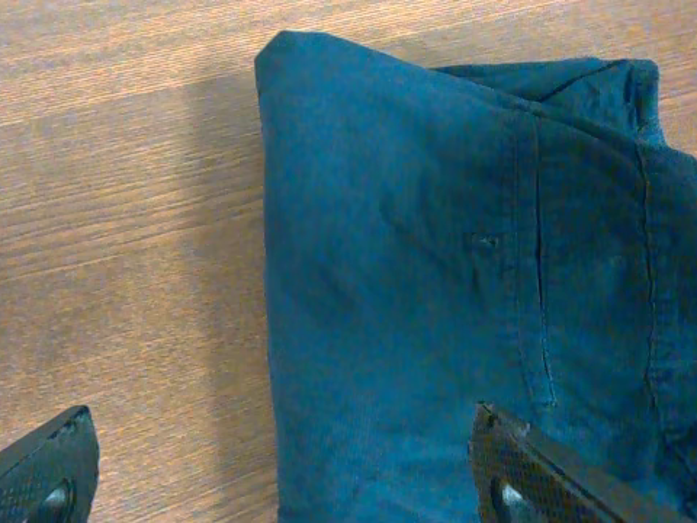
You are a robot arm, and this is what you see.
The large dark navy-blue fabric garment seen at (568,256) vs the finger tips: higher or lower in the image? higher
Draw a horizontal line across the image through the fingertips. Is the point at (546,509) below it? yes
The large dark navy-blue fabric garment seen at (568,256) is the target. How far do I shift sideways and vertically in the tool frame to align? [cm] 14.7 cm to the right, then 3.3 cm down
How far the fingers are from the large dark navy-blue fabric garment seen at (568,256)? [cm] roughly 21.4 cm
